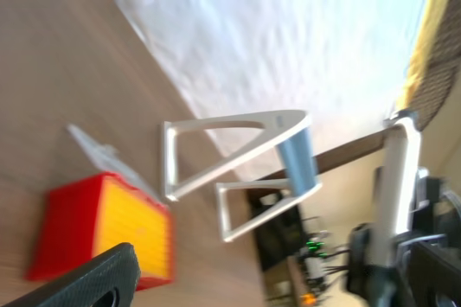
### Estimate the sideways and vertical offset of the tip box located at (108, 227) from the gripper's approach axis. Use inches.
5.6 in left / 3.4 in down

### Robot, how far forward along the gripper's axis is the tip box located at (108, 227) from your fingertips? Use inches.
4.2 in

